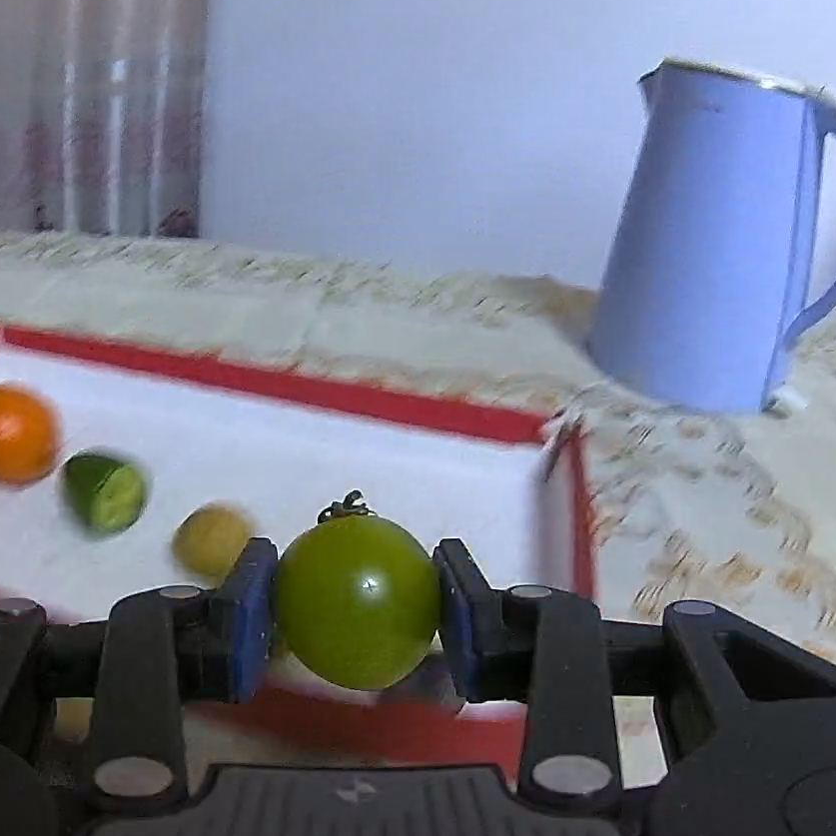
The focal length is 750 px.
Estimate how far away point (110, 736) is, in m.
0.06
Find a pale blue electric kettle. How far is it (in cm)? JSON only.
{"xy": [731, 243], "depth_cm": 43.6}
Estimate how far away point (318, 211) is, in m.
1.31
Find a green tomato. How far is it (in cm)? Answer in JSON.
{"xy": [355, 601], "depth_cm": 12.0}
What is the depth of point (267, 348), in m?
0.49
